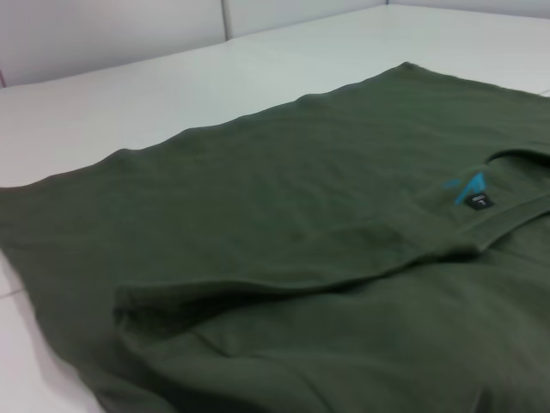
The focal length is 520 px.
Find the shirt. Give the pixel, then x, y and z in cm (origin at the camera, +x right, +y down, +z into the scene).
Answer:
(258, 223), at (-0.8, 0.9, 37.5)

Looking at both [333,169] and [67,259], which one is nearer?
[67,259]

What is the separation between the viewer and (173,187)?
446 mm

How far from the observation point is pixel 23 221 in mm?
416

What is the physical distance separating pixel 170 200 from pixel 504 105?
1.152ft

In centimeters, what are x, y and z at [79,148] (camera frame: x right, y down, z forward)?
(-20.1, -6.6, 55.8)

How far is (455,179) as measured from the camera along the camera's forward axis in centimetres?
40.0

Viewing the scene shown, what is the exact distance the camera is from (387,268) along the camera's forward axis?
0.308 m

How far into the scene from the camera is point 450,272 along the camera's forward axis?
0.302 m

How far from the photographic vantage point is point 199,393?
226 mm

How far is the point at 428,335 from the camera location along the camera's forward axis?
0.256 metres

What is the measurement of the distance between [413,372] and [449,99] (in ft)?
1.350

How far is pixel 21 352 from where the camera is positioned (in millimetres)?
282

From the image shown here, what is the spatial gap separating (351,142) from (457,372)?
0.295 meters

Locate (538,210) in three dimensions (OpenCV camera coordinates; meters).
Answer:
(0.179, 0.000, 0.352)

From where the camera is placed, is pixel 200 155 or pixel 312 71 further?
pixel 312 71

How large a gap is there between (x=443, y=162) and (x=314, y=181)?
0.354 ft

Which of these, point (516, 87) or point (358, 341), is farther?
point (516, 87)
